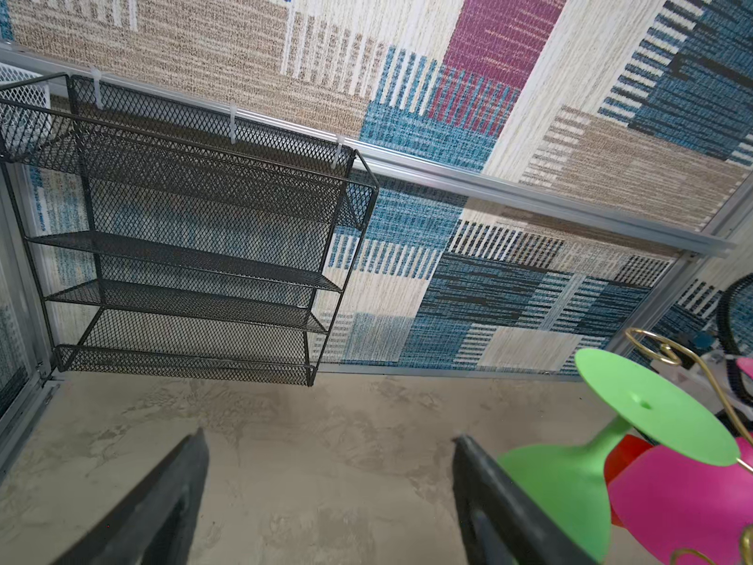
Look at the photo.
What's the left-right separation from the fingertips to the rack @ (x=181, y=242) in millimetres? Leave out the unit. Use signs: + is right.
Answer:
-220
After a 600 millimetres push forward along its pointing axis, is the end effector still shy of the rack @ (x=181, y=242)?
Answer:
No.
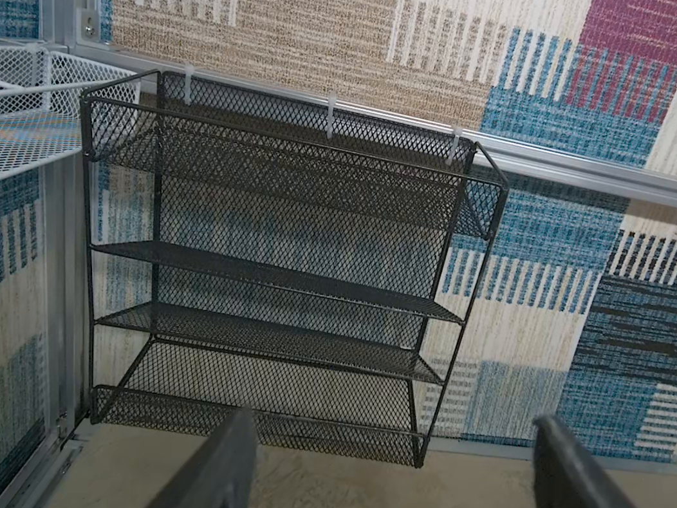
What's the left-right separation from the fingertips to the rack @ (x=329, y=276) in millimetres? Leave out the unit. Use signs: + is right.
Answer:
-81
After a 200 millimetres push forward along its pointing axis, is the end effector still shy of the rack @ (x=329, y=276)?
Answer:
Yes.
